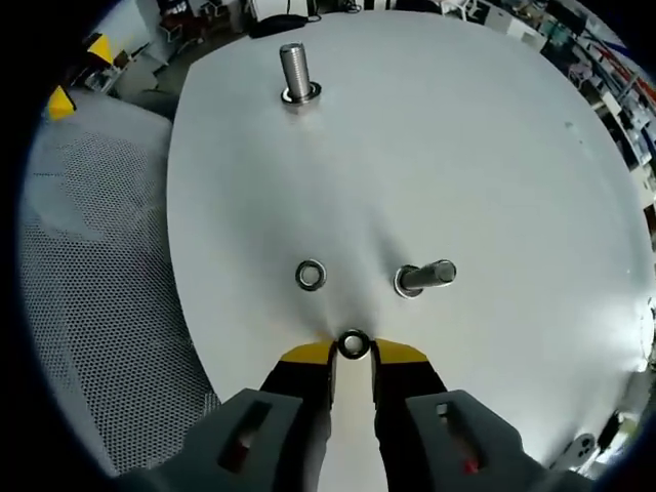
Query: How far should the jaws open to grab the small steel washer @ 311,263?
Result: 1.9 cm
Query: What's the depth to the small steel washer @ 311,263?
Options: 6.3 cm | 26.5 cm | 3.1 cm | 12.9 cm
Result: 12.9 cm
